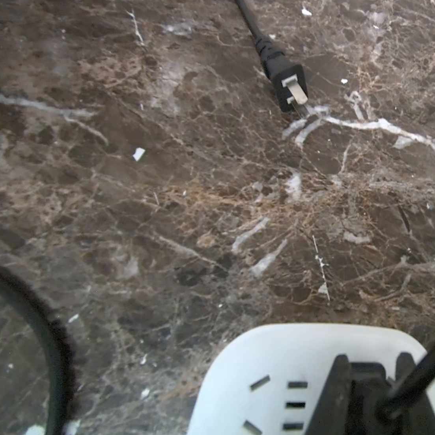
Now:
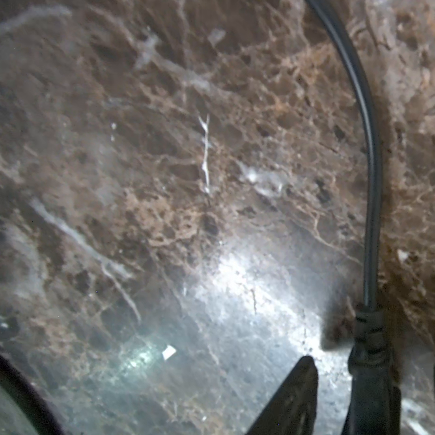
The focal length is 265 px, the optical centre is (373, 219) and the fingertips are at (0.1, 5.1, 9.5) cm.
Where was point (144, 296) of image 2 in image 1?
[108, 123]
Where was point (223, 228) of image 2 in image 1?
[159, 60]
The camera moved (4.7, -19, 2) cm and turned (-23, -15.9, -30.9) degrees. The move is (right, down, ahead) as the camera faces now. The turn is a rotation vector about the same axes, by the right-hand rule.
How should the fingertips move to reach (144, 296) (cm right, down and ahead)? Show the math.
Same point in image 1: (108, 123)
Lens distortion: small
Without the rotation = (108, 123) rotated by (23, 15.9, 30.9) degrees = (280, -121)
Disparity in y = -121 - 296 = -417 px
Pixels from centre = -121 - 219 = -340 px
Depth = (focal length × move down - pixels from centre × move ahead) / disparity = (265 × (-19) - (-340) × 2) / (-417) = (-5035 - (-680)) / (-417) = -4355 / (-417) = 10.4 cm
Right of the camera ≈ -9.0 cm
Down from the camera ≈ 2.9 cm
Offset = (right, down, depth) - fingertips = (-9.0, 2.9, 10.4) - (0.1, 5.1, 9.5) = (-9.1, -2.2, 0.9) cm
Would the fingertips close on that exact spot? no
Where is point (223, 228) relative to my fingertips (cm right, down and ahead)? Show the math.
Same point in image 1: (159, 60)
Lens distortion: small
Without the rotation = (159, 60) rotated by (23, 15.9, 30.9) degrees = (357, -211)
Disparity in y = -211 - 228 = -439 px
Pixels from centre = -211 - 219 = -430 px
Depth = (focal length × move down - pixels from centre × move ahead) / disparity = (265 × (-19) - (-430) × 2) / (-439) = (-5035 - (-860)) / (-439) = -4175 / (-439) = 9.5 cm
Right of the camera = (x - centre x) × depth / focal length = (223 - 373) × 9.5 / 265 = -5.4 cm
Down from the camera = (y - centre y) × depth / focal length = (228 - 219) × 9.5 / 265 = 0.3 cm
Offset = (right, down, depth) - fingertips = (-5.4, 0.3, 9.5) - (0.1, 5.1, 9.5) = (-5.5, -4.8, 0.0) cm
Would the fingertips close on that exact spot? no
